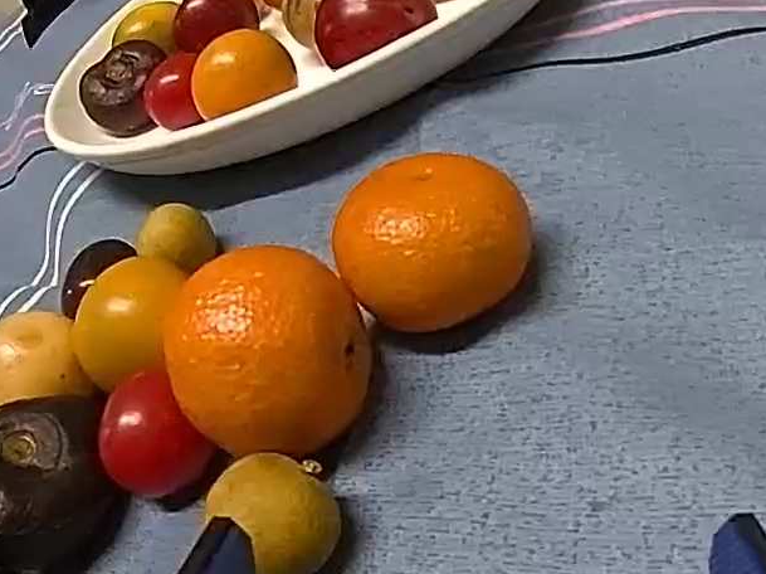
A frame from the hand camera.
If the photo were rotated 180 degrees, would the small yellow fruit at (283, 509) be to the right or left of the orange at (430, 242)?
right
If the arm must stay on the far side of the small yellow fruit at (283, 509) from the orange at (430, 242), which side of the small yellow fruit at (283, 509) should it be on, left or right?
left
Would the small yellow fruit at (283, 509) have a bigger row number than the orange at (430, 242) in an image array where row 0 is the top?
yes
